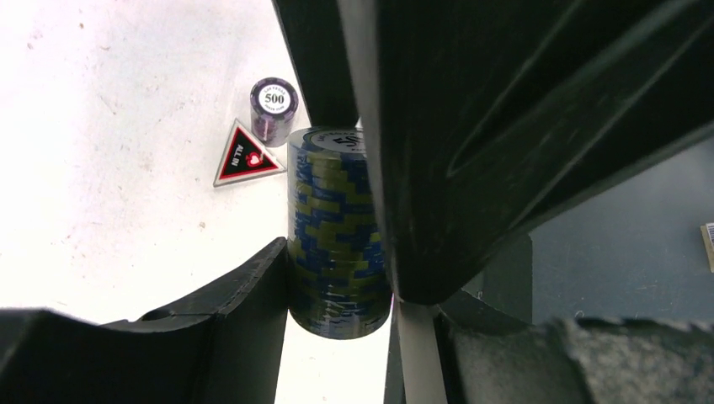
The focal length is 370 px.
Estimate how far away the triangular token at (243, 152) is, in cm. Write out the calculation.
Actual size ≈ 6.1 cm
Edge pixels: (236, 119), (249, 178)
Size in the image = √((249 - 236)² + (178 - 119)²) = 60 px
Depth = focal length × actual size / size in the image = 370 × 6.1 / 60 = 37.6 cm
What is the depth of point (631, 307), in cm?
45.7
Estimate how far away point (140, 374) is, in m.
0.050
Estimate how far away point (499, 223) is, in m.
0.061
